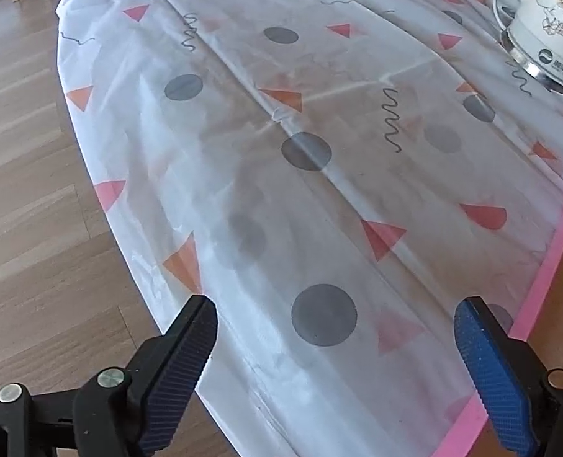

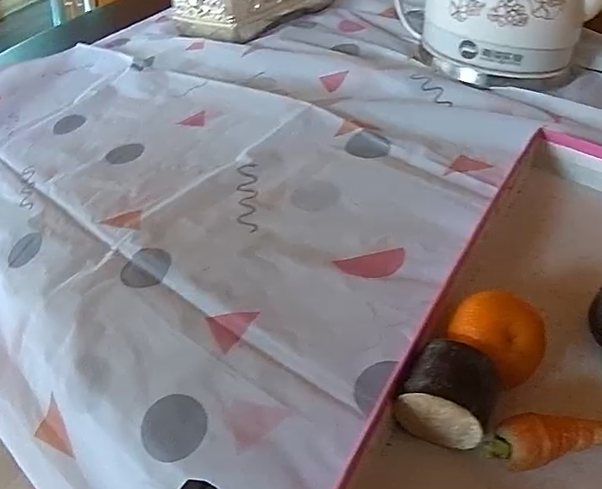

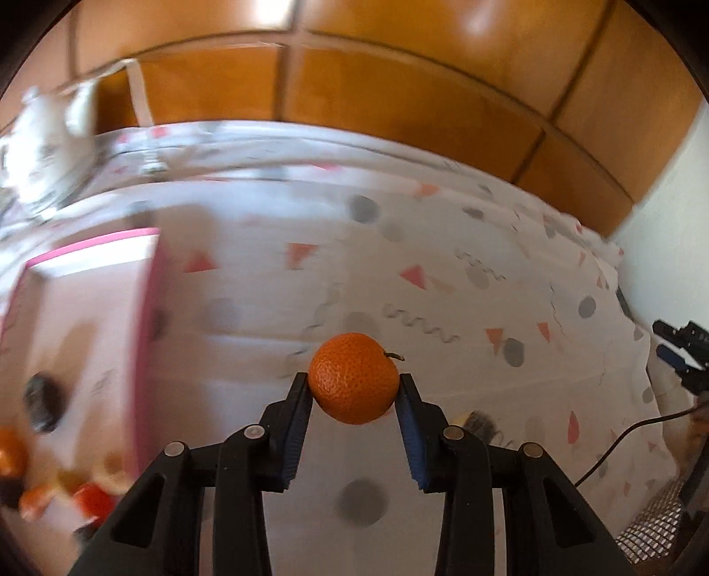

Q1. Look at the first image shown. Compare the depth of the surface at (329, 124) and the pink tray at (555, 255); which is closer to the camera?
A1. the pink tray at (555, 255)

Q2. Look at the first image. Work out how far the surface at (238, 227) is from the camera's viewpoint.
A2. 0.199 metres

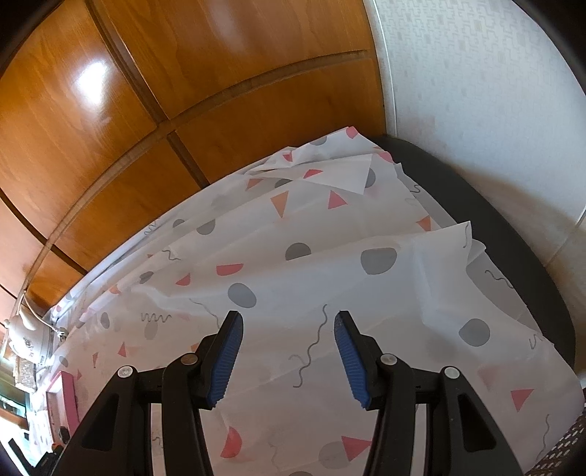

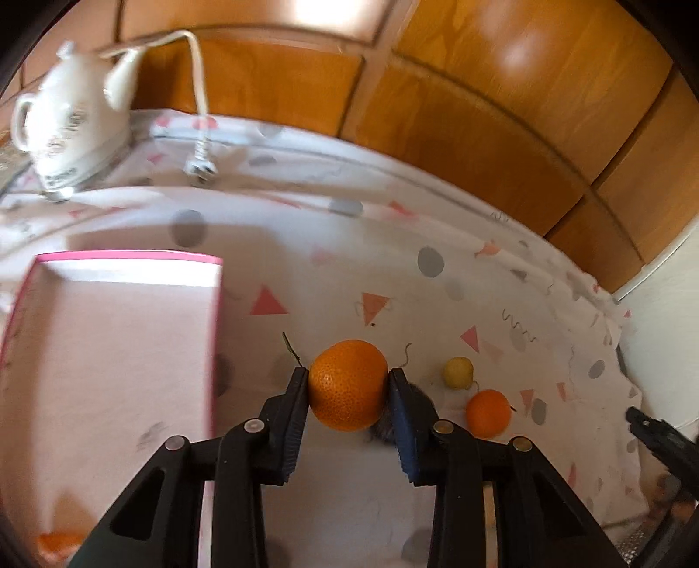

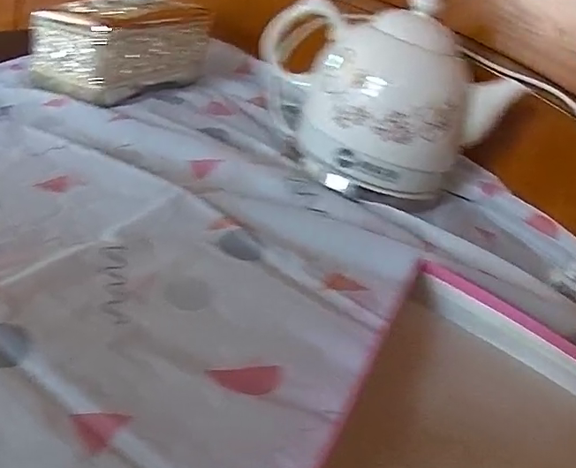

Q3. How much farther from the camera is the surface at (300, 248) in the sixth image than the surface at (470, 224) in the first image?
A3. 0.158 metres

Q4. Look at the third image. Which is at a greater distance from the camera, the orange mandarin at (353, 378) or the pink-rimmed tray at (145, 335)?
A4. the pink-rimmed tray

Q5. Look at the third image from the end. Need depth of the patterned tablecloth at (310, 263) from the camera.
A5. 0.192 metres

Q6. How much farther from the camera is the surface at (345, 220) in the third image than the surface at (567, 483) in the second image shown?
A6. 0.082 metres

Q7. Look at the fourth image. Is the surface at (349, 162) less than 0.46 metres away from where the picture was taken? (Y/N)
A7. Y

